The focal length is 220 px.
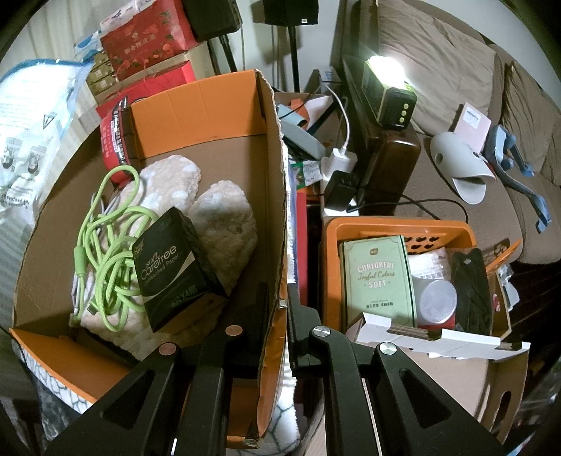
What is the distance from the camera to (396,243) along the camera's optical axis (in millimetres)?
238

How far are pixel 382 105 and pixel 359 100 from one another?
0.128 metres

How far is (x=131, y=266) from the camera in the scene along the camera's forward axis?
5.91 inches

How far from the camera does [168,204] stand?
18.8cm

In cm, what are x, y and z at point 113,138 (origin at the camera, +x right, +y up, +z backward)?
(-19.4, 11.4, -18.8)

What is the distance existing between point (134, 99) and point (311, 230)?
607 mm

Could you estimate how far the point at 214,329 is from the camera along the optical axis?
138 millimetres

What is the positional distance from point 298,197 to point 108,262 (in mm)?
361

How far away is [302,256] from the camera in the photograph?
34.5 cm

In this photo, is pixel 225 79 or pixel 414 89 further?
pixel 414 89

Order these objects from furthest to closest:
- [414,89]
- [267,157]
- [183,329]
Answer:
[414,89]
[267,157]
[183,329]

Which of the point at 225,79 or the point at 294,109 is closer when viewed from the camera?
the point at 225,79

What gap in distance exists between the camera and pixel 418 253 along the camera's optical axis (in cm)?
29.0

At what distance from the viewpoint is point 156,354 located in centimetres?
6.1

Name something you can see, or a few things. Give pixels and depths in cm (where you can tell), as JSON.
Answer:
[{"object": "cardboard box", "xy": [210, 105], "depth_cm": 22.7}, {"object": "lime-green cable", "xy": [105, 238]}, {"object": "black tissue pack", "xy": [175, 270], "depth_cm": 11.8}]

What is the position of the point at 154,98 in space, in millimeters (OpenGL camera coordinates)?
(-152, 171, -203)

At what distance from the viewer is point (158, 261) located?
0.406 ft

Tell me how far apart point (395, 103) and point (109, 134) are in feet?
1.309
